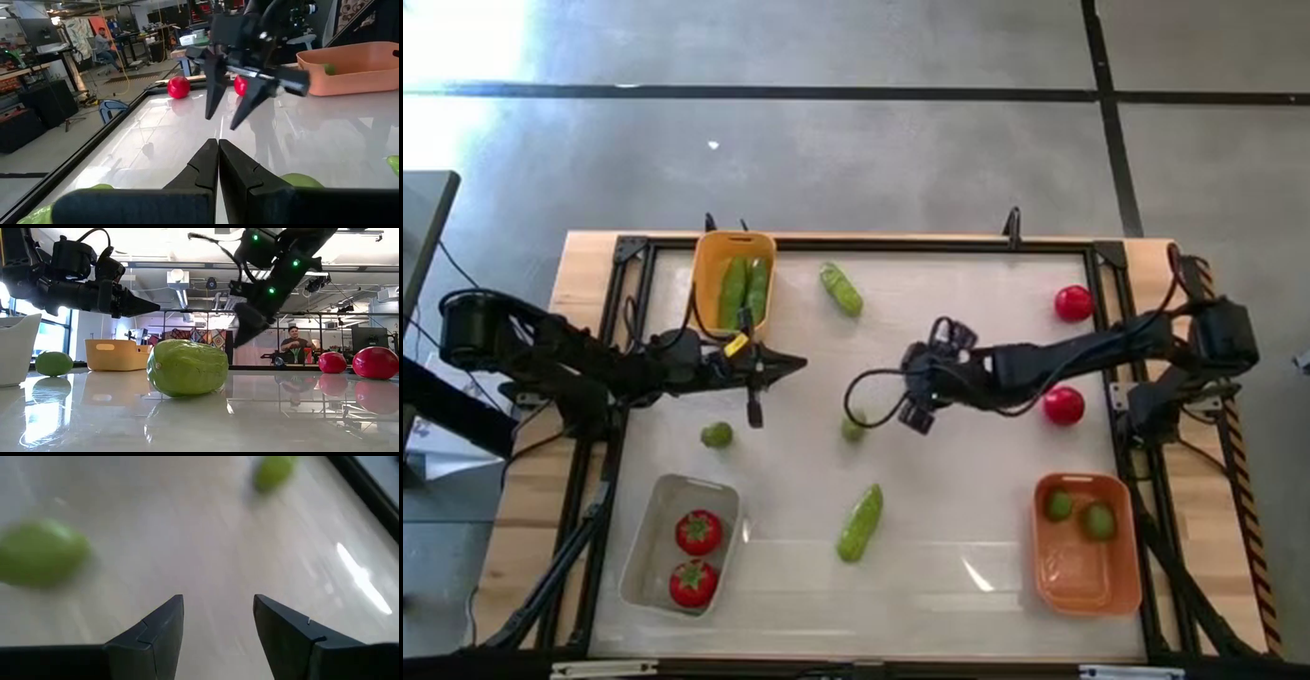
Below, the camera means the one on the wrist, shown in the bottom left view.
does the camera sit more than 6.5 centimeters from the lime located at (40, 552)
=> yes
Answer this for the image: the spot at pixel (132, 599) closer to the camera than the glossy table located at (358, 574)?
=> yes
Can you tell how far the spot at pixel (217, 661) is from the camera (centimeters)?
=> 16.4 centimeters
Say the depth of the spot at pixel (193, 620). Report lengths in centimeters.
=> 17.2 centimeters
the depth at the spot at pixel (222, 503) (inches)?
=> 8.7 inches
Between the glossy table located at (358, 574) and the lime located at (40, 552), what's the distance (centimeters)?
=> 30.0 centimeters
